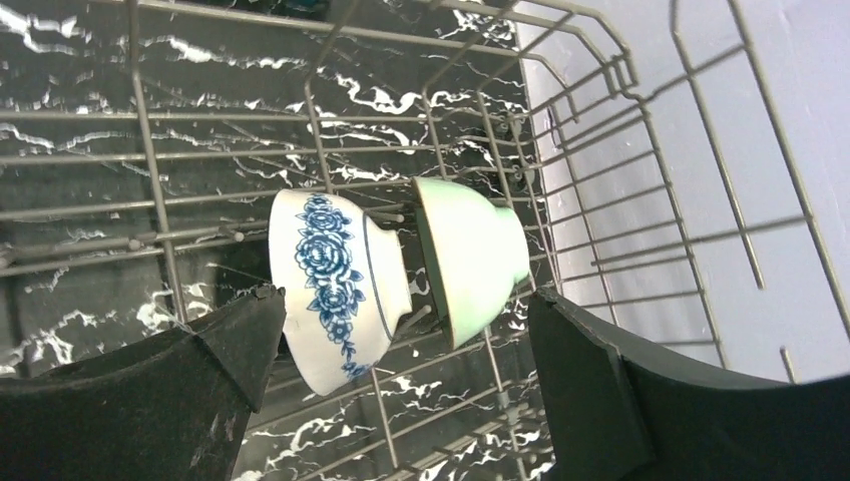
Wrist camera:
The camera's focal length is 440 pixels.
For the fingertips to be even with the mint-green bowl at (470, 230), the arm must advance 0.092m.
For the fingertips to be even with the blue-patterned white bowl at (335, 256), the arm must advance 0.047m.
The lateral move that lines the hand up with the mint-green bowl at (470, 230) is 0.036m to the right.
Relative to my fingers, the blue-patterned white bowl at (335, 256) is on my left.
